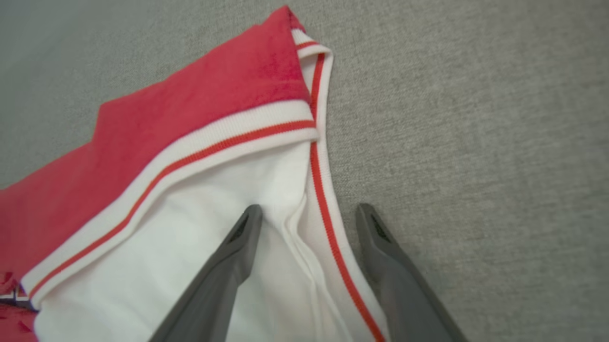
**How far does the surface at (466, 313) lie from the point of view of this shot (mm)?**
approximately 71 mm

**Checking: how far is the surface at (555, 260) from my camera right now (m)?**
approximately 0.065 m

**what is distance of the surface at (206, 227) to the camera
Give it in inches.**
approximately 4.3 in

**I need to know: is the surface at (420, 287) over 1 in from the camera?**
yes

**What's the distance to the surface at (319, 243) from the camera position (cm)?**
approximately 9.4 cm

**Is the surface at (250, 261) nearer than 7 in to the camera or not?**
yes

